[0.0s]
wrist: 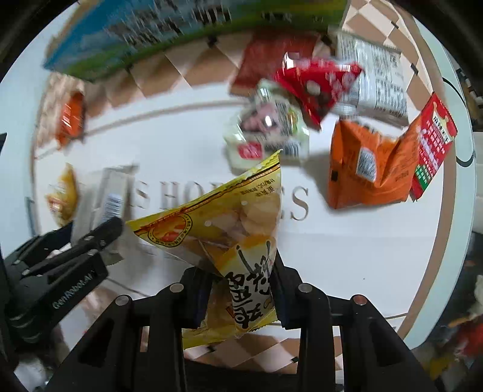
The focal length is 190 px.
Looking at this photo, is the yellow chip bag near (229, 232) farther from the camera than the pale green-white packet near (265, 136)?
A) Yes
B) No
B) No
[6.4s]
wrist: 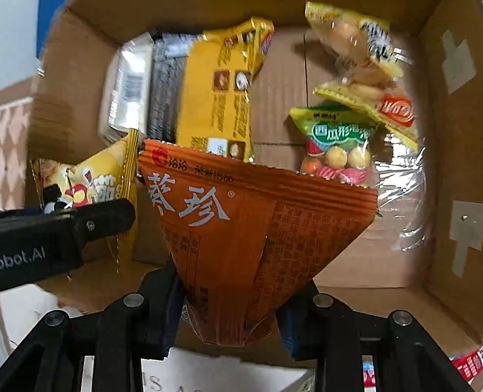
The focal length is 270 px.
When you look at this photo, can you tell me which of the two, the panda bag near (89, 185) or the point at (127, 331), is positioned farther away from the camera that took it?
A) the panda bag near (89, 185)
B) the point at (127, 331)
A) the panda bag near (89, 185)
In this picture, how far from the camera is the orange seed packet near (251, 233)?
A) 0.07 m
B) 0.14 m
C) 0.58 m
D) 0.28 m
A) 0.07 m
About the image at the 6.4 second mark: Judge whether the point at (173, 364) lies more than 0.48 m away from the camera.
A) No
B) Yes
A) No
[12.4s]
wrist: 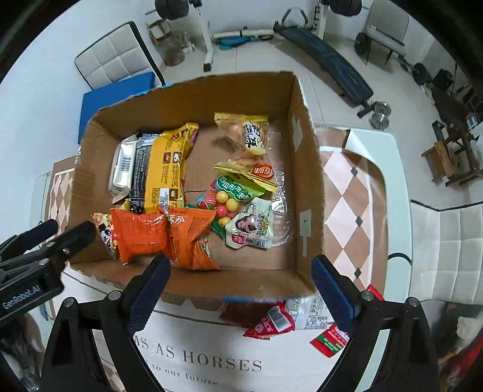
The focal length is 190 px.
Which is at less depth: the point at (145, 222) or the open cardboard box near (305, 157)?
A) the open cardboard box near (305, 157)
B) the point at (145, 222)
A) the open cardboard box near (305, 157)
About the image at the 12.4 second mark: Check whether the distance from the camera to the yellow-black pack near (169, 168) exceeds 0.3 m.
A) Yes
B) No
B) No
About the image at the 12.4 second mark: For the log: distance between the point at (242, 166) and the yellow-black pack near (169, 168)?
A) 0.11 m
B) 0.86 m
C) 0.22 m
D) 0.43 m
A) 0.11 m
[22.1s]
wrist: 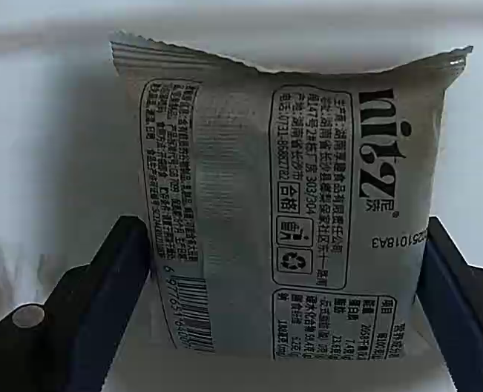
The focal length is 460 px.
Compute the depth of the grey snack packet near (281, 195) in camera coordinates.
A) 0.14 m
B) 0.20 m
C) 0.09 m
C) 0.09 m
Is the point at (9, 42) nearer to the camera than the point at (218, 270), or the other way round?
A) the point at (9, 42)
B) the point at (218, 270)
B) the point at (218, 270)
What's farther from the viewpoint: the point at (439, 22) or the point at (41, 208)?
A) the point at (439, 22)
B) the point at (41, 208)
B) the point at (41, 208)
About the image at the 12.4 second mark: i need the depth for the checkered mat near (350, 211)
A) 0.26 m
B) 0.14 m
A) 0.26 m
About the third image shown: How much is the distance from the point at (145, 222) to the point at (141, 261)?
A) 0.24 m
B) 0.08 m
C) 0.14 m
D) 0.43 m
B) 0.08 m
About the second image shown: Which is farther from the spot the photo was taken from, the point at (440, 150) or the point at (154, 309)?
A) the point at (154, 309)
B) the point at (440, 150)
B) the point at (440, 150)
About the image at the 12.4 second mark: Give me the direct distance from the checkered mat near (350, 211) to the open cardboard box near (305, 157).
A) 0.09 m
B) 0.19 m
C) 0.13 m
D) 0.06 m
C) 0.13 m
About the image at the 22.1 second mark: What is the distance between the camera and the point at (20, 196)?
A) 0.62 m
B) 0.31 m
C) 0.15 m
C) 0.15 m
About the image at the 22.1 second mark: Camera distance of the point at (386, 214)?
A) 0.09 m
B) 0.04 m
A) 0.09 m
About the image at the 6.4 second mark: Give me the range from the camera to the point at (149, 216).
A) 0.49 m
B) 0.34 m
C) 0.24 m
C) 0.24 m
